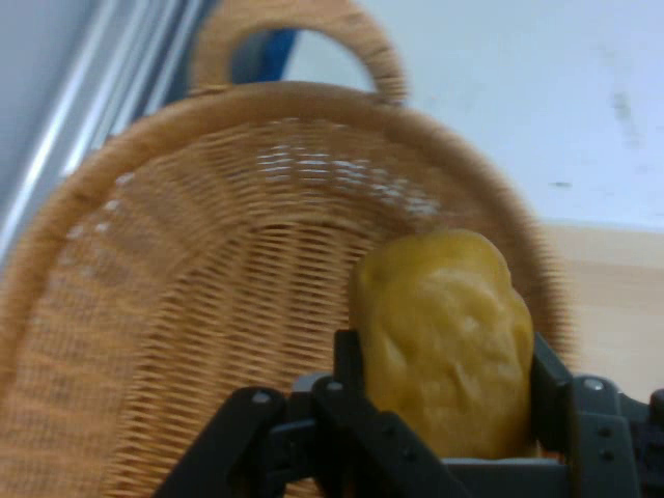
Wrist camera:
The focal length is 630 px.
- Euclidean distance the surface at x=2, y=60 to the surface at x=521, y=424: 434 millimetres
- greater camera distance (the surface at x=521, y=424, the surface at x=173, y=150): the surface at x=173, y=150
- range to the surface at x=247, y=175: 354 millimetres
